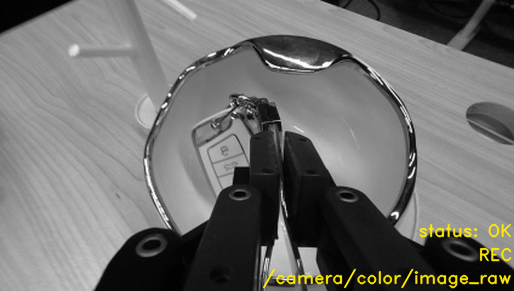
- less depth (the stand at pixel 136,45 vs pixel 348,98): pixel 348,98
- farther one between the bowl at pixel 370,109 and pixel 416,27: pixel 416,27
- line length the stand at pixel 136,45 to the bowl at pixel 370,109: 0.161 meters
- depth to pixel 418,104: 0.255 meters
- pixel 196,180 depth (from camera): 0.155 meters
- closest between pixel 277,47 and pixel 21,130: pixel 277,47
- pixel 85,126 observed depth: 0.262 meters
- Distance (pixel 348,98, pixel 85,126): 0.251 meters
